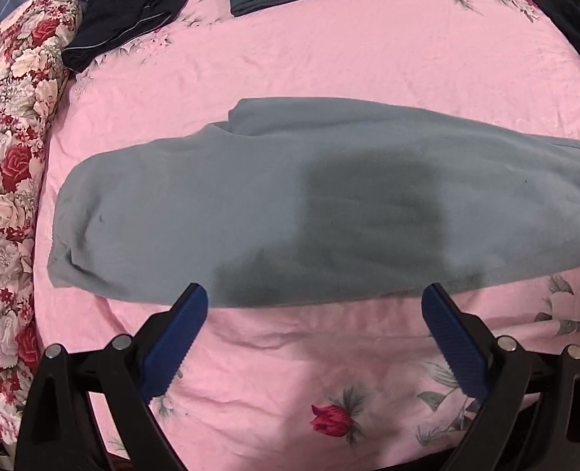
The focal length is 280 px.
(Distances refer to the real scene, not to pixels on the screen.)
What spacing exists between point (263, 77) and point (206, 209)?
14.9 centimetres

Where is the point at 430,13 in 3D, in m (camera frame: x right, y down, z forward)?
(0.178, -0.286, 0.241)

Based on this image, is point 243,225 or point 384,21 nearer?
point 243,225

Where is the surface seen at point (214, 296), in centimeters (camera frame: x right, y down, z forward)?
(-5.5, 4.5, 19.7)

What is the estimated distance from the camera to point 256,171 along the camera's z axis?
0.216 m

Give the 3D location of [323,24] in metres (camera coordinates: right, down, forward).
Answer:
(0.035, -0.248, 0.259)

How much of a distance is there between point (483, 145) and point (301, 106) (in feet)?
0.522

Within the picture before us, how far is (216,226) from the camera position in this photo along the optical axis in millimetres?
210

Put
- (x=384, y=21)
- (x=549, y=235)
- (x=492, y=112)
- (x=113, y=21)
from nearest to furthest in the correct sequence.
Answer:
(x=549, y=235) → (x=492, y=112) → (x=384, y=21) → (x=113, y=21)

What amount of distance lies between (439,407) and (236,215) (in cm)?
20.4

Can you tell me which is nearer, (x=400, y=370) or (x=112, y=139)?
(x=400, y=370)

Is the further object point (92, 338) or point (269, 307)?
point (92, 338)

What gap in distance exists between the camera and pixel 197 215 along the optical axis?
21.5cm

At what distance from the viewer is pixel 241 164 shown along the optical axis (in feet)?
0.719

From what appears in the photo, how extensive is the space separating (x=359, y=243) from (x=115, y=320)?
8.67 inches

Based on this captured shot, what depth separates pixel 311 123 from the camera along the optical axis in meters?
0.211

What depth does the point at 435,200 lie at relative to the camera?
7.15 inches

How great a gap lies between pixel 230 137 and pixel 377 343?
19.5 centimetres

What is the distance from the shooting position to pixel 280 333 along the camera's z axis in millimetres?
182

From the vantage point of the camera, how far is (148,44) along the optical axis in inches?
12.04

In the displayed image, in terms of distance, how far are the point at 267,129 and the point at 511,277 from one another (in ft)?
0.745

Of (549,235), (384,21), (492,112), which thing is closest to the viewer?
(549,235)

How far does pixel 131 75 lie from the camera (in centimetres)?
29.8
